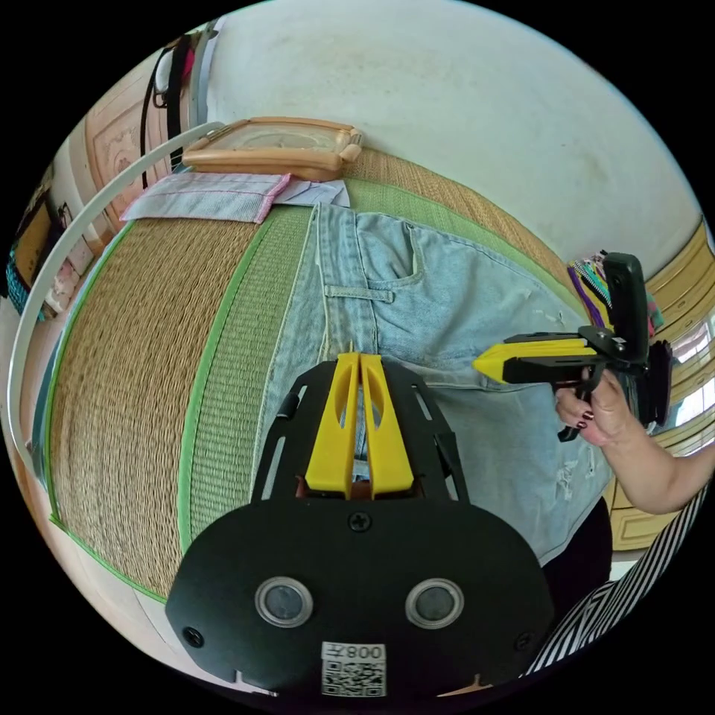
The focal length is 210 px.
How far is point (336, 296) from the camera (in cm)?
22.4

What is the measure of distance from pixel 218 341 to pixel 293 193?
0.949 feet

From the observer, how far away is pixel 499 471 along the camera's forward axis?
213 millimetres

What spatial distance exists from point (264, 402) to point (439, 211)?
20.64 inches

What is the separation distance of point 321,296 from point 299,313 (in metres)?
0.033

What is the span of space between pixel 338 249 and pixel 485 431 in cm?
29.5

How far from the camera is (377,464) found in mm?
67

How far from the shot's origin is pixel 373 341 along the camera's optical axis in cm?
21.7

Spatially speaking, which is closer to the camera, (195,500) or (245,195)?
(195,500)

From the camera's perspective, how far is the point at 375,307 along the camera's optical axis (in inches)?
9.14

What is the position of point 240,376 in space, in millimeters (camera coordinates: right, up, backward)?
(-116, -11, -183)

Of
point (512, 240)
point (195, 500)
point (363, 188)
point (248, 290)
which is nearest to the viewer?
point (195, 500)

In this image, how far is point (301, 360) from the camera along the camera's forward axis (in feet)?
0.650

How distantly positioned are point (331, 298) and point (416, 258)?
0.145 m

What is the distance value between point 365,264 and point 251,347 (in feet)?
0.546

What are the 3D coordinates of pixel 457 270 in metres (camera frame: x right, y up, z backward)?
(0.153, 0.150, -0.294)

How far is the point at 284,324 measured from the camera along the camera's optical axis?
0.687 ft

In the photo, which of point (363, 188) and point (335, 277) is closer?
point (335, 277)

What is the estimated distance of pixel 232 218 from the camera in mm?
233

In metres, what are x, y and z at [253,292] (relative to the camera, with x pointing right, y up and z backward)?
(-0.124, 0.083, -0.214)

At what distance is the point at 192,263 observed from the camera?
0.205 metres

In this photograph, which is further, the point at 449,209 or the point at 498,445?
the point at 449,209

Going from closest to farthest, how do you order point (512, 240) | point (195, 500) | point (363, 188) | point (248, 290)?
1. point (195, 500)
2. point (248, 290)
3. point (363, 188)
4. point (512, 240)
